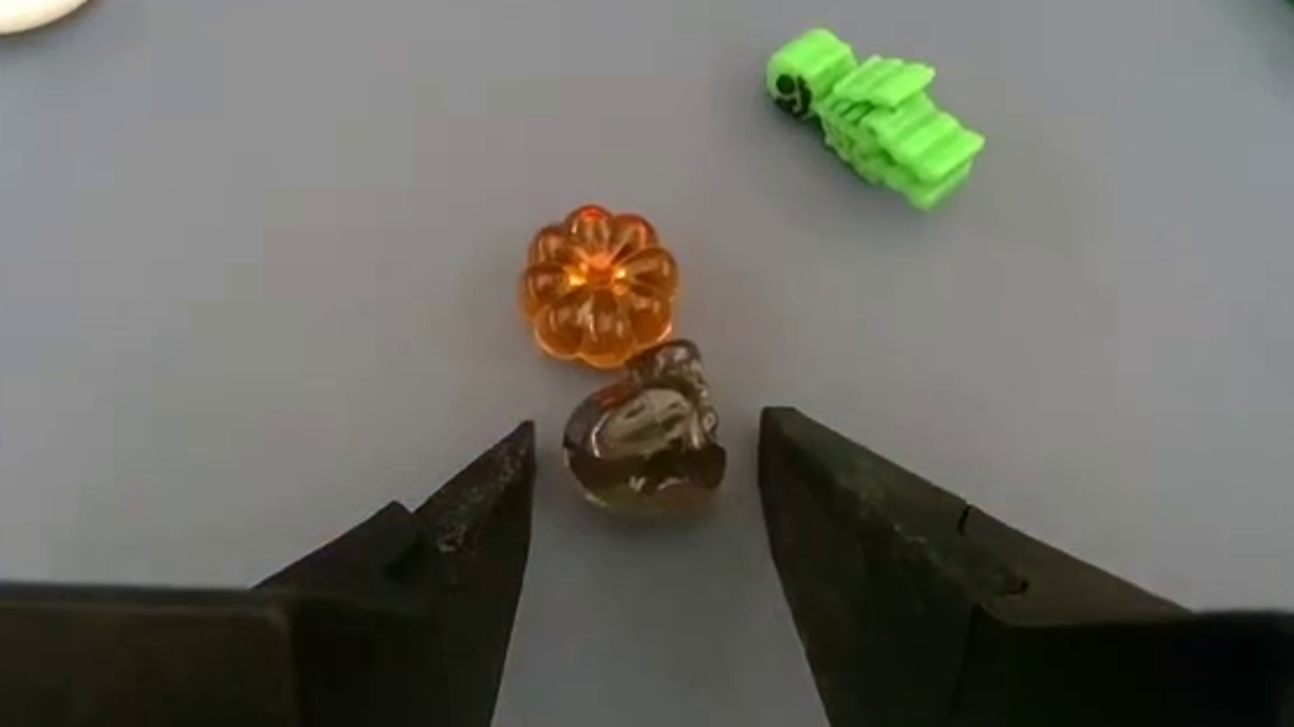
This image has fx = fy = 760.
**Question:** width of the orange pumpkin?
[1] 0.9 inches [2] 1.7 inches [3] 3.4 inches
**Answer:** 1

**Question:** Estimate the distance between the camera and the orange pumpkin.
[1] 9.0 inches [2] 4.3 inches [3] 40.3 inches [4] 19.0 inches
**Answer:** 2

